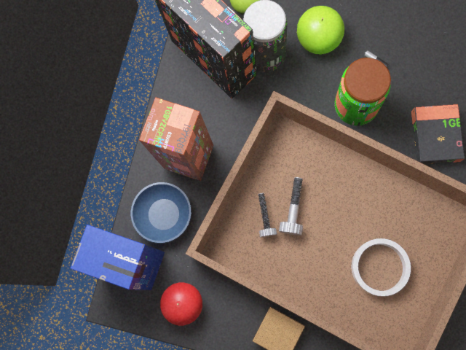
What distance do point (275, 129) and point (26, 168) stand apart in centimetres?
62.9

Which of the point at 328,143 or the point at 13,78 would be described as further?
the point at 13,78

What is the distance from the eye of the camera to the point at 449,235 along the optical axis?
103.3cm

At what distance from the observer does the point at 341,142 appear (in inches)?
41.75

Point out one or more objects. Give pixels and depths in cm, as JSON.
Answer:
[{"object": "bolt", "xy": [293, 211], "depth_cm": 103.0}]

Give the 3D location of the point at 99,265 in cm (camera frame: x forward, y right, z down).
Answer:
(89.5, -19.1, 13.0)

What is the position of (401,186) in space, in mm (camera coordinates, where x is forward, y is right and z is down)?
(1053, 284, 19)

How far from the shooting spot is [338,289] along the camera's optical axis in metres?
1.028

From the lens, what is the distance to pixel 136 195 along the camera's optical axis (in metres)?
1.050

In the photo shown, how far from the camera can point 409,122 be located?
1.076 m

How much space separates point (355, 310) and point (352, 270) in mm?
67

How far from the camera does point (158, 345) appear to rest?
5.641 ft

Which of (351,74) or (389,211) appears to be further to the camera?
(389,211)

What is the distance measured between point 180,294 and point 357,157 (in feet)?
1.229

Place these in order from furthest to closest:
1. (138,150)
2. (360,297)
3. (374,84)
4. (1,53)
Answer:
(1,53) > (138,150) > (360,297) > (374,84)

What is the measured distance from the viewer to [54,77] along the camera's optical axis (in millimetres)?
1436

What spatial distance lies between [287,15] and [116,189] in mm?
873

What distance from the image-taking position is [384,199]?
1051 mm
